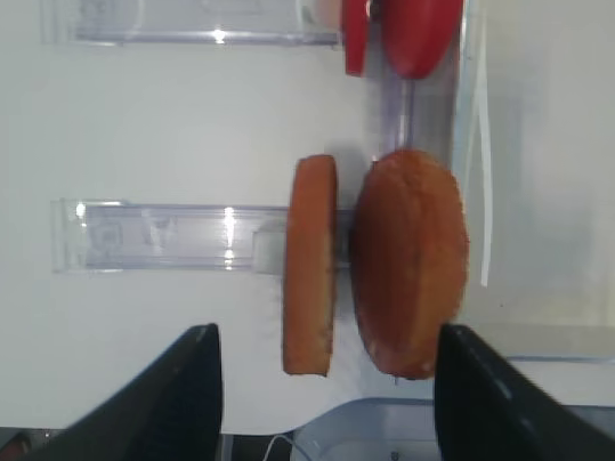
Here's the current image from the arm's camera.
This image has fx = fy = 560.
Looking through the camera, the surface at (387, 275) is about 223 millimetres away.
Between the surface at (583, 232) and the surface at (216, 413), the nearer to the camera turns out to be the surface at (216, 413).
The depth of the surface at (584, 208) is 283 millimetres.
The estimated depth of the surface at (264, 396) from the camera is 312 millimetres.
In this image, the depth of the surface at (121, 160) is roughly 294 millimetres.
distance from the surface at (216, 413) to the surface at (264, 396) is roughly 207 millimetres
